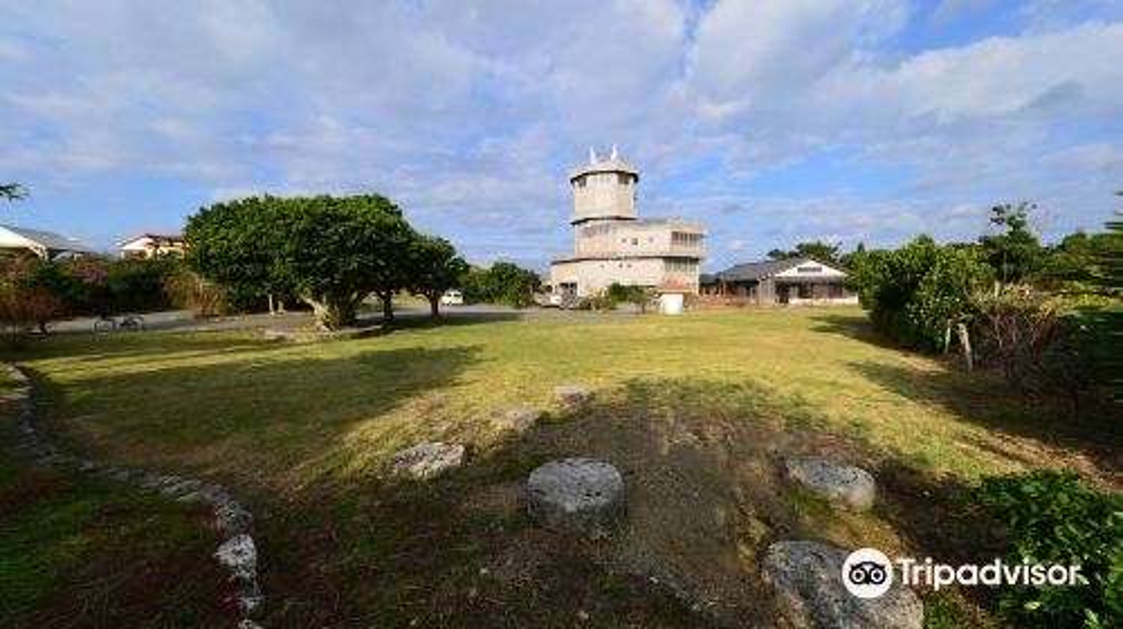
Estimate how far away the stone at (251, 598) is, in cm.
378.3
